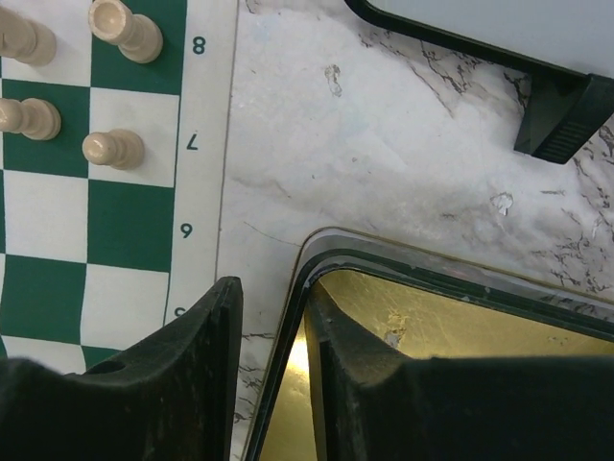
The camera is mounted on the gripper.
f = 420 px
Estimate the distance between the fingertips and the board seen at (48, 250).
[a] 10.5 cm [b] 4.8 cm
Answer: [a]
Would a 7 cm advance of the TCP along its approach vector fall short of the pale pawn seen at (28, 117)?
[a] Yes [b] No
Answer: [b]
